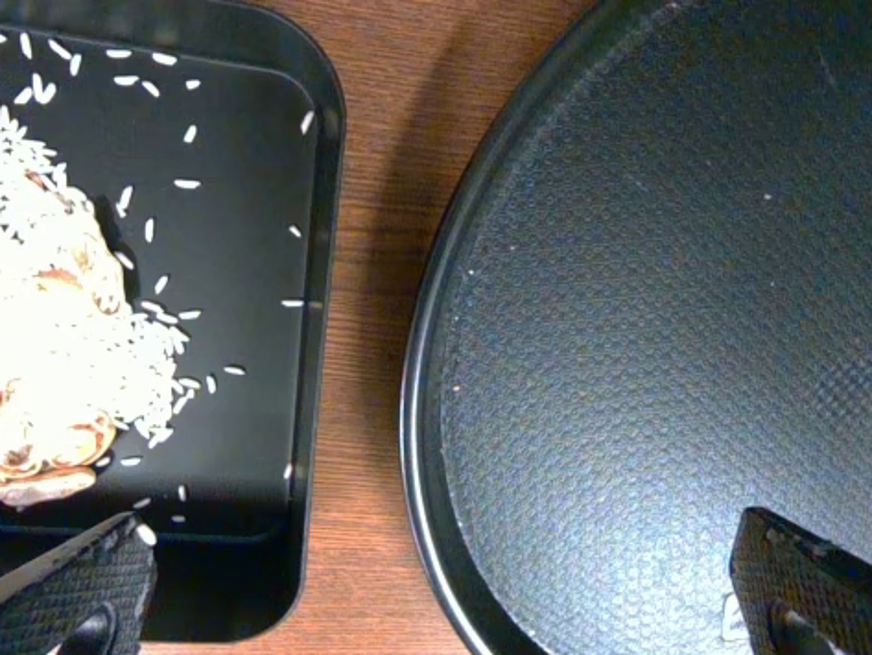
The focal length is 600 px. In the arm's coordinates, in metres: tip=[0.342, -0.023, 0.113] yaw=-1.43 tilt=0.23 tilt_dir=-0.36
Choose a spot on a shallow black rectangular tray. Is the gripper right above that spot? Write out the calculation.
Shallow black rectangular tray: pixel (238, 264)
Spot straight below the gripper: (408, 358)
Gap right in the image ≈ -0.055 m
Gap up in the image ≈ 0.029 m
Image right, in the arm's axes = (cos(yaw), sin(yaw)) = (cos(-1.43), sin(-1.43)) = (0.140, -0.990)
Image up, in the arm's axes = (-sin(yaw), cos(yaw)) = (0.990, 0.140)
Move = gap right × image right + gap up × image up = -0.055 × (0.140, -0.990) + 0.029 × (0.990, 0.140) = (0.021, 0.059) m
New position = tip + move = (0.342, -0.023) + (0.021, 0.059) = (0.363, 0.036) m
Length of the move = √(0.021² + 0.059²) = 0.063 m
Lined up (within 0.02 m)? 0.063 ≥ 0.02, so no
